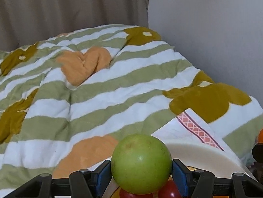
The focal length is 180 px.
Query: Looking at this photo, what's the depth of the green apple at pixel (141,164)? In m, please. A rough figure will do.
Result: 0.13 m.
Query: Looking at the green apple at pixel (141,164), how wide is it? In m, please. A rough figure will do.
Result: 0.05 m.
